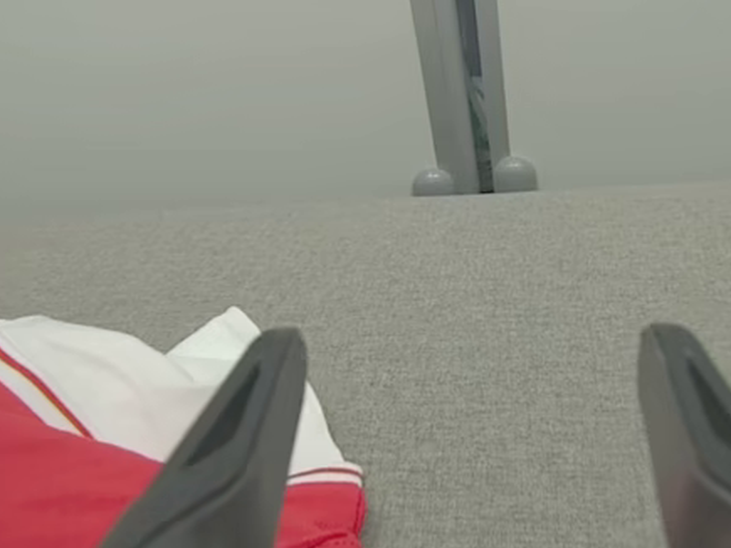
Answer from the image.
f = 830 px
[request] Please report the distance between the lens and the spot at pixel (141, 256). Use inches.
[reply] 17.0 in
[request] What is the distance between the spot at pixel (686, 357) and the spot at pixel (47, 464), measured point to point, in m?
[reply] 0.182 m
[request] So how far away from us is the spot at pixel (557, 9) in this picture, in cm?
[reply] 64.8 cm
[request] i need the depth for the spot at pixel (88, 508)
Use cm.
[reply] 20.9 cm
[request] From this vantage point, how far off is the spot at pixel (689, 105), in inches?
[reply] 26.2 in
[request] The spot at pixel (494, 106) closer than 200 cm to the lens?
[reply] yep
